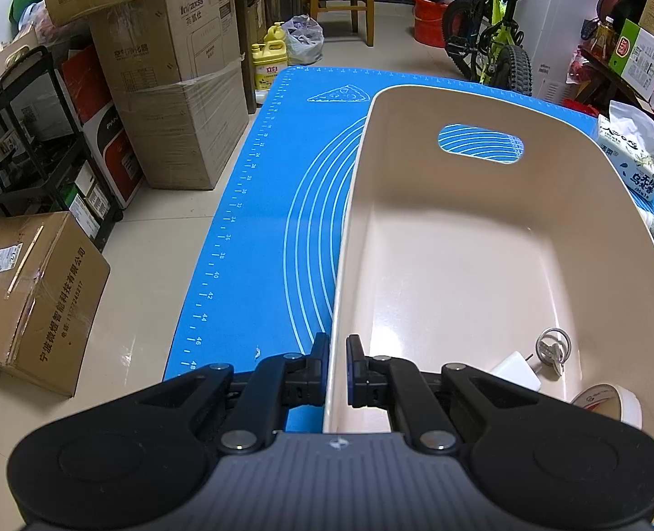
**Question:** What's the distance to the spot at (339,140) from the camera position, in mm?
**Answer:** 375 mm

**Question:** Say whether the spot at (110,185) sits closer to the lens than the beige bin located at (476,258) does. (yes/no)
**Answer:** no

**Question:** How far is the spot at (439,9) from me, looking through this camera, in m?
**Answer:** 1.480 m

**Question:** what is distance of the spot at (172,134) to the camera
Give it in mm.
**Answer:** 814 mm

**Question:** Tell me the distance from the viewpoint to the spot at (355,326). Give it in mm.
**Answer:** 241 mm

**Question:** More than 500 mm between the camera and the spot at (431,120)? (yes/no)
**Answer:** no

